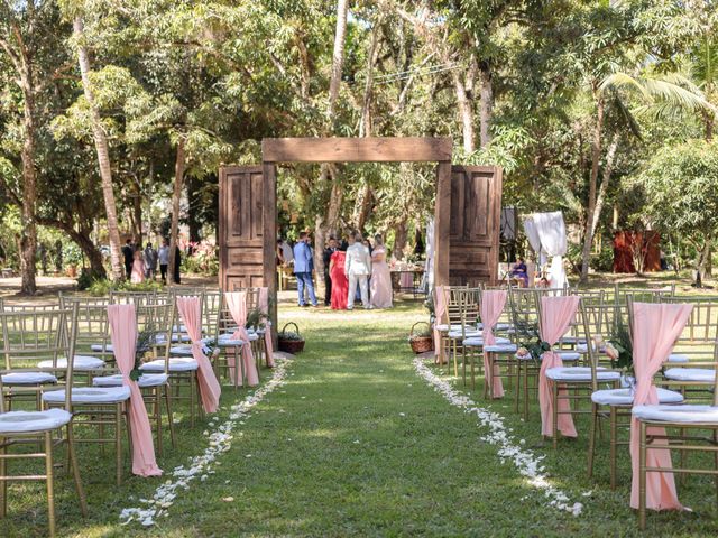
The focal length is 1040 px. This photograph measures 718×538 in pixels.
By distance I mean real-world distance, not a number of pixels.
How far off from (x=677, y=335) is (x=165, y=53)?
20271mm

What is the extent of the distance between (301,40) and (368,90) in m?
1.85

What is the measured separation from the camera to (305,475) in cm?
607

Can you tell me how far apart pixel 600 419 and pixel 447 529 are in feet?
9.62

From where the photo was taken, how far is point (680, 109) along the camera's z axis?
2852 cm

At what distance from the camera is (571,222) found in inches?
1427

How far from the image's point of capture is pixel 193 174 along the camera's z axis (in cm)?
2508

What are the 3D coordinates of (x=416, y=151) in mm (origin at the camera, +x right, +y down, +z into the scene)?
(741, -1503, 13273)

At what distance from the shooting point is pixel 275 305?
44.5ft

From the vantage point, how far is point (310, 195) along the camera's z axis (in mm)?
23656

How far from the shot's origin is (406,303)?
75.7 ft

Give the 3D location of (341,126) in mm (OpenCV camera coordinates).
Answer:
(-368, -3026, 21906)

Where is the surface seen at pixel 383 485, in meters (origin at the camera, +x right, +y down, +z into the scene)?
(0.13, 1.21, 5.79)

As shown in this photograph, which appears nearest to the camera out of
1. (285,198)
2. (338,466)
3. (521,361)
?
(338,466)

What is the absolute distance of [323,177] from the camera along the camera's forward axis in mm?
23281

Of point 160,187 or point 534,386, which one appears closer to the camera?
point 534,386

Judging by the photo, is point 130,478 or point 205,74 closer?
point 130,478

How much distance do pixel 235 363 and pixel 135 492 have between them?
454cm

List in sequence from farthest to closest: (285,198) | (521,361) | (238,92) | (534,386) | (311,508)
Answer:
(285,198), (238,92), (534,386), (521,361), (311,508)

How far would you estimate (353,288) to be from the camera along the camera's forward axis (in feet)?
68.1

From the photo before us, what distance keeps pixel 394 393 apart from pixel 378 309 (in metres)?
11.2

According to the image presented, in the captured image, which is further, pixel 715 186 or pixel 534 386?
pixel 715 186

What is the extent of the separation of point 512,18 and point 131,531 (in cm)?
1798
